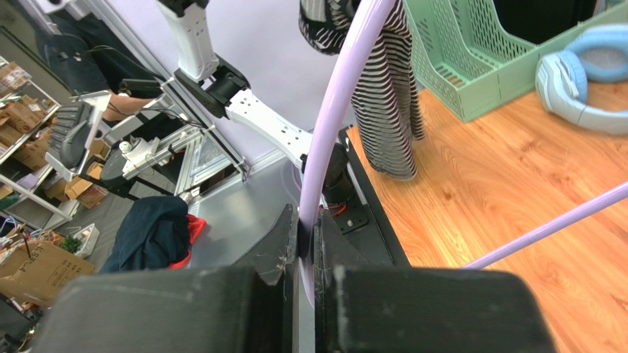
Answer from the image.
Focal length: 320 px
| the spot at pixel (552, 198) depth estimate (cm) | 49 |
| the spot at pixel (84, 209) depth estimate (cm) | 370 |
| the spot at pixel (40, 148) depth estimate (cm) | 373 |
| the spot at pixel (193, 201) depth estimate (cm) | 100 |
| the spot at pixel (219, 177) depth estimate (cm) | 102 |
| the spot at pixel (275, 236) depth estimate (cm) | 10 |
